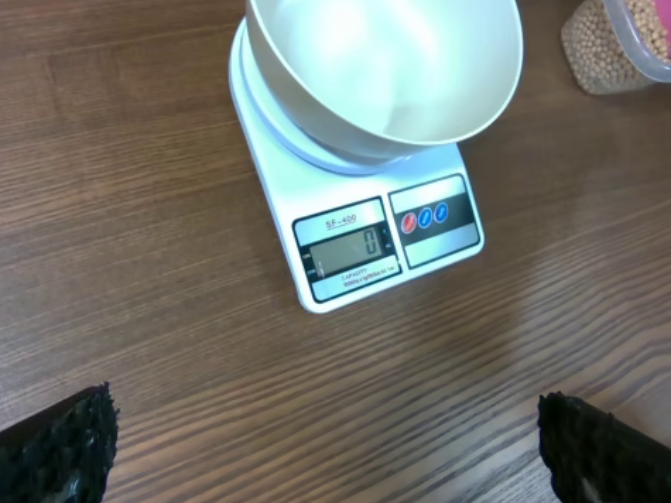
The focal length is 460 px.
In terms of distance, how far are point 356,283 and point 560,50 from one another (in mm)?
326

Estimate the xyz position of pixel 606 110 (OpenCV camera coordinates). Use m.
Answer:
(0.267, -0.138, 0.446)

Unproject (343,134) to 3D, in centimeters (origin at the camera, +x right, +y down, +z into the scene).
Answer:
(0.4, -6.0, 23.5)

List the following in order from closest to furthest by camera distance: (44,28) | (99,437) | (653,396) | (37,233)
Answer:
(99,437) → (37,233) → (44,28) → (653,396)

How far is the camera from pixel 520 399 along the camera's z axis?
35.0 centimetres

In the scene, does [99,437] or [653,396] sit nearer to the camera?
[99,437]

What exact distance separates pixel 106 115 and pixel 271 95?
0.342 ft

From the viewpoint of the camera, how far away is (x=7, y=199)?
25.6cm

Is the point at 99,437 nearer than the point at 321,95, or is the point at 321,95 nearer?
the point at 99,437

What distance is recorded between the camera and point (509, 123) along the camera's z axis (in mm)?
397

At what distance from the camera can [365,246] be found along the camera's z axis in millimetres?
306

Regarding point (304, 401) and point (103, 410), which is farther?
point (304, 401)

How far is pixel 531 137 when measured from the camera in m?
0.403

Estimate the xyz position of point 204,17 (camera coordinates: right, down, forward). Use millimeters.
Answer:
(-91, -162, 317)

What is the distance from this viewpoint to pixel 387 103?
308 millimetres

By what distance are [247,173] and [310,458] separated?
188mm

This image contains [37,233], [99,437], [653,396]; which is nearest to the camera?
[99,437]

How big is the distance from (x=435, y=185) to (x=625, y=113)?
26.6 cm

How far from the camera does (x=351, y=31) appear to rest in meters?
0.305

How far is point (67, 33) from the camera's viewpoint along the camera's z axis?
0.284 m

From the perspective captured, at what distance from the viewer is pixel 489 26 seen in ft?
0.937

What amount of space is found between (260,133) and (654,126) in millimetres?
421

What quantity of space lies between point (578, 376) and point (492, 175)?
0.180 m
